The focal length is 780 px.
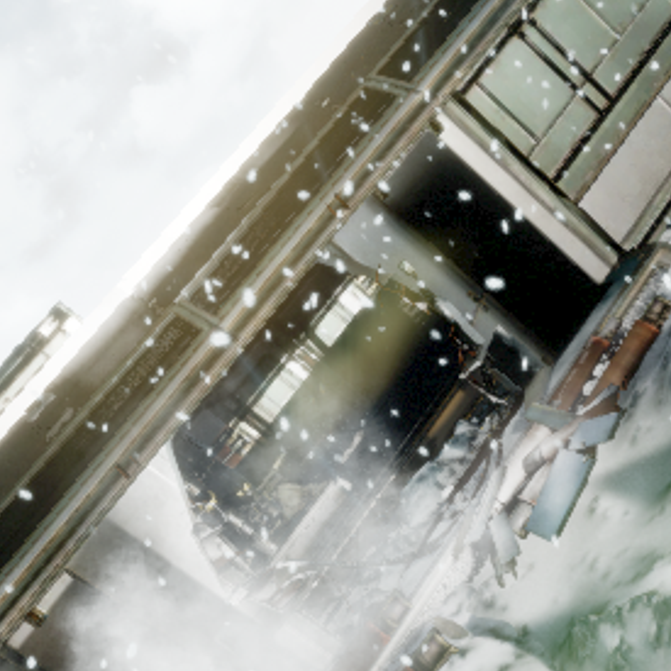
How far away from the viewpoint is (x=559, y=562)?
6.18 metres

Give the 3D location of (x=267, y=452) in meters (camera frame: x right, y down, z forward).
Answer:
(-1.33, 2.45, 16.14)

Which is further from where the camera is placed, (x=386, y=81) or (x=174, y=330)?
(x=174, y=330)

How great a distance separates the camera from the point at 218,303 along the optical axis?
47.8 ft

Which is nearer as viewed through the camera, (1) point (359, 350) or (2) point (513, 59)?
(2) point (513, 59)

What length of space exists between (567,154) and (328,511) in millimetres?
7953

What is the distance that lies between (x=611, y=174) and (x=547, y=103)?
1.09m

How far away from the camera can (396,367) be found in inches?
667

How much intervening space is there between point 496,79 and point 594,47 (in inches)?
53.5

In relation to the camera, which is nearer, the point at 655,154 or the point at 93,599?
the point at 93,599

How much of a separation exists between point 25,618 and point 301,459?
9164 mm

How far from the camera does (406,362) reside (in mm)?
16450

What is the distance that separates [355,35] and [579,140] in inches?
176

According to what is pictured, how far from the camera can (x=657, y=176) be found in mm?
9147

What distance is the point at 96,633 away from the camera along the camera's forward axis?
7.46 m

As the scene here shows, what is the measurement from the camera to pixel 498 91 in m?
8.86

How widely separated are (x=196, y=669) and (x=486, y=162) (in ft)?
20.3

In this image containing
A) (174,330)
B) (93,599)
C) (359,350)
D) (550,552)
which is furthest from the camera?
(359,350)

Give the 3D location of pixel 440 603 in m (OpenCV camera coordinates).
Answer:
(1.01, 2.55, 7.13)

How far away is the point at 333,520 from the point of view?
45.9ft

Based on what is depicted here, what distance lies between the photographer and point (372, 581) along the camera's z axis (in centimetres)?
857

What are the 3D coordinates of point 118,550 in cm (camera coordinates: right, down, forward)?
(-192, 195, 714)

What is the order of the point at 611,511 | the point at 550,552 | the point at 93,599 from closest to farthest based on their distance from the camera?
the point at 611,511 → the point at 550,552 → the point at 93,599
